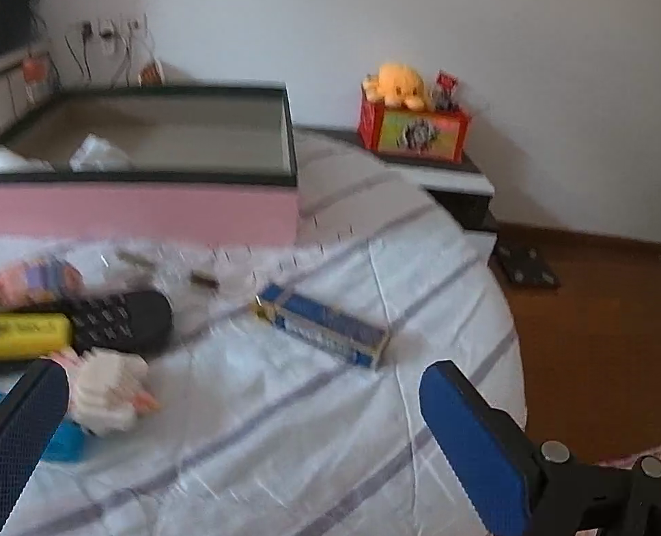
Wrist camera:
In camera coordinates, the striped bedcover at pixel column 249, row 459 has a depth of 6.6 in.
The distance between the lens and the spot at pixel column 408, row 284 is 11.0 in.
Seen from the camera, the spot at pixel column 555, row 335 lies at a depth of 52.1 in.
